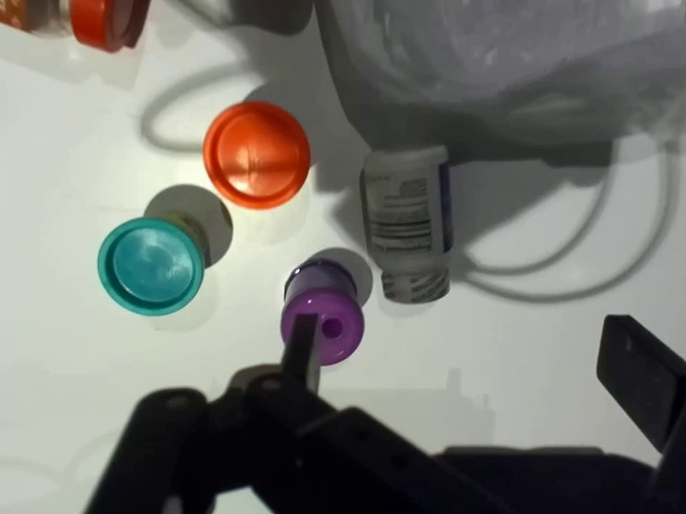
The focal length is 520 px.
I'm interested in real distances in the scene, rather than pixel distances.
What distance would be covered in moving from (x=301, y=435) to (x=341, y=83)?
0.241m

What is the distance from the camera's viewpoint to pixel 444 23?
286 mm

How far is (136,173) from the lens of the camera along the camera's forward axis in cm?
30.4

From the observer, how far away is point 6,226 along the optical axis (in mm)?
309

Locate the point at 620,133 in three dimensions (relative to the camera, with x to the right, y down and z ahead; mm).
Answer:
(167, -74, 309)

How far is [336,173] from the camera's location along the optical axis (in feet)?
1.021

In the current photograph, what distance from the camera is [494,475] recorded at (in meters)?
0.088

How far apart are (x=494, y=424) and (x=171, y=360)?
229mm

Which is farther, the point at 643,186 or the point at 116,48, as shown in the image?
the point at 643,186

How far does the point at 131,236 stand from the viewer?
263 mm

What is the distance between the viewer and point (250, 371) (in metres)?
0.347

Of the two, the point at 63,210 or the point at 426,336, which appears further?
the point at 426,336

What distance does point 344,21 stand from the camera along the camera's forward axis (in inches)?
9.65

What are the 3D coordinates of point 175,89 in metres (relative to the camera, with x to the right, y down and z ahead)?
(-0.092, -0.092, 0.292)

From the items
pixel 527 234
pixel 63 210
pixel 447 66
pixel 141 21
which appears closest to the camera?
pixel 447 66

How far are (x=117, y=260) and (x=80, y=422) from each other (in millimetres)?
147

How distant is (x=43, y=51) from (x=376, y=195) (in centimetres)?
19.1

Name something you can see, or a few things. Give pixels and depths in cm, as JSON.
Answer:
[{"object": "white bottle", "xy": [408, 208], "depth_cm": 27.2}]
